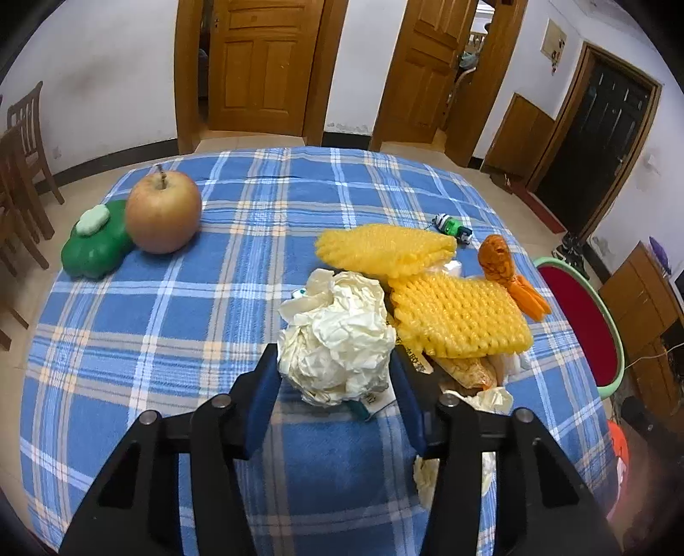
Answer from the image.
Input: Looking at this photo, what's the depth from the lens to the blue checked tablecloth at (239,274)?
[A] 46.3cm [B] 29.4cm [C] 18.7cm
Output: C
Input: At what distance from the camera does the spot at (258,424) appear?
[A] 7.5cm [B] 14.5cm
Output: A
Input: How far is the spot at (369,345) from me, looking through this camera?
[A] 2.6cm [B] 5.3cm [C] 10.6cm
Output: C
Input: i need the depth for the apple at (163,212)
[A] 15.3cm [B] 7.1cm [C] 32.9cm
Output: A
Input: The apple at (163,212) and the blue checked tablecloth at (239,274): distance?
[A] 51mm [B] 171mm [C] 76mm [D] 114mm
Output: C
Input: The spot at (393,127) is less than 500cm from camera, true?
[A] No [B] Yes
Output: B
